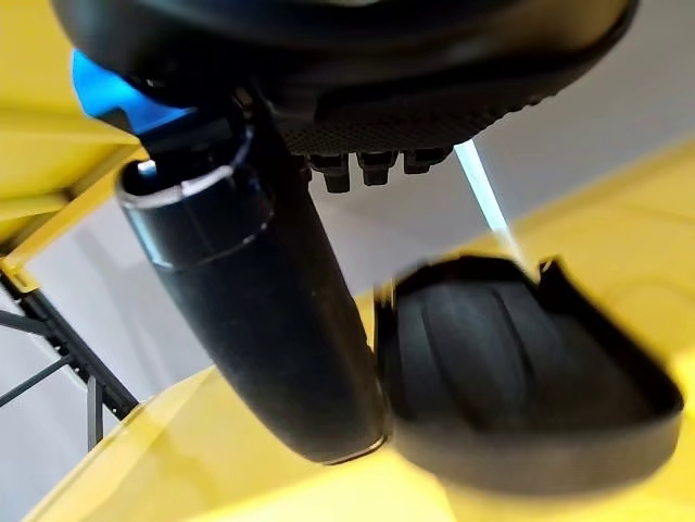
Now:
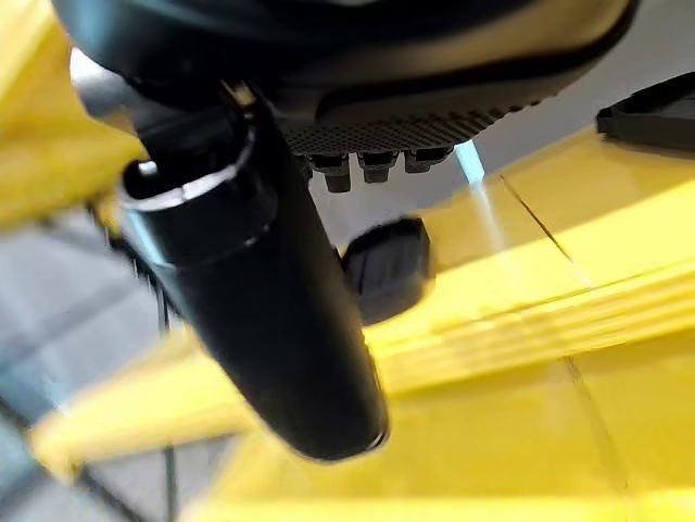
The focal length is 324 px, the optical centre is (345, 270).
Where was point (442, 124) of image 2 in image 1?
on the gripper
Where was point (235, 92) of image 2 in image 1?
on the gripper
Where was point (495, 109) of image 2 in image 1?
on the gripper
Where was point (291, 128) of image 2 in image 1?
on the gripper
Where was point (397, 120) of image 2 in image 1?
on the gripper
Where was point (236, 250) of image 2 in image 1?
on the gripper
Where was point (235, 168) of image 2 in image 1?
on the gripper
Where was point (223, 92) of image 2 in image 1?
on the gripper
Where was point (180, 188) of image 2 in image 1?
on the gripper
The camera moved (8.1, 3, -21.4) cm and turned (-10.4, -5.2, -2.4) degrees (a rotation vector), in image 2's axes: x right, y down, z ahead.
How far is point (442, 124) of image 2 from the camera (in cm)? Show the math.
Same point in image 1: it moves with the camera, so can't triangulate
Depth by eye ≈ 6.7 cm
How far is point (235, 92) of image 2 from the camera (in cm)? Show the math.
Same point in image 1: it moves with the camera, so can't triangulate
Depth by eye ≈ 5.7 cm
